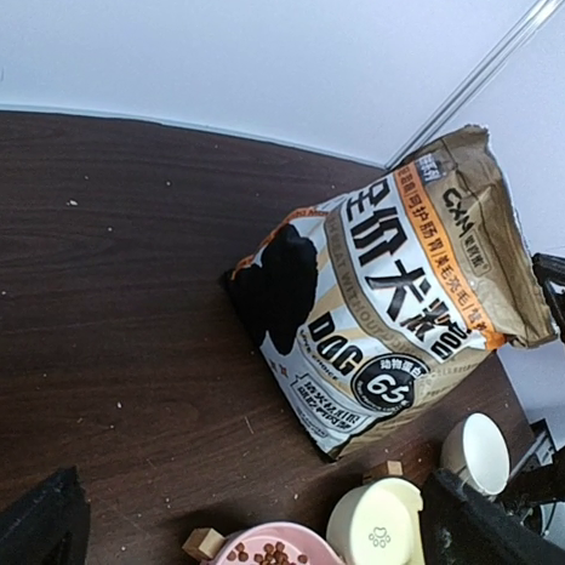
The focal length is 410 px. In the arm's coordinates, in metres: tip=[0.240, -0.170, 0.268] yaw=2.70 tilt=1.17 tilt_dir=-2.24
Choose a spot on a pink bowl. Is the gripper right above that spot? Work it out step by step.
Pink bowl: pixel (301, 541)
Spot straight below the gripper: (101, 532)
Error right in the picture ≈ 0.165 m
Error up in the picture ≈ 0.004 m
Picture right, in the arm's axes = (cos(yaw), sin(yaw)) = (cos(2.70), sin(2.70)) = (-0.904, 0.427)
Picture up, in the arm's axes = (-sin(yaw), cos(yaw)) = (-0.427, -0.904)
Move = error right × picture right + error up × picture up = 0.165 × (-0.904, 0.427) + 0.004 × (-0.427, -0.904) = (-0.151, 0.067) m
New position = tip + move = (0.240, -0.170) + (-0.151, 0.067) = (0.089, -0.103) m
Distance to move = √((-0.151)² + 0.067²) = 0.165 m
Lined up (within 0.02 m)? 0.165 ≥ 0.02, so no
